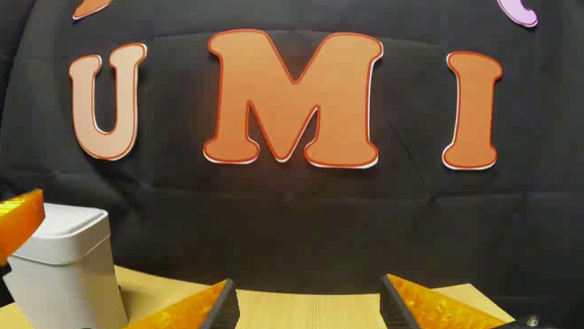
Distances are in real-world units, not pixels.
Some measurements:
(1) Checking: how far is the spot at pixel (529, 172) from the spot at pixel (468, 194)?
Solution: 0.190 meters
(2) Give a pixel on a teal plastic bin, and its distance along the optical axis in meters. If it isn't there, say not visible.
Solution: not visible
(3) bin visible?
Solution: yes
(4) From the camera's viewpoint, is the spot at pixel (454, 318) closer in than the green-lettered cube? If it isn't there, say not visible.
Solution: not visible
(5) Depth to the spot at pixel (146, 126), please.
Solution: 0.593 meters
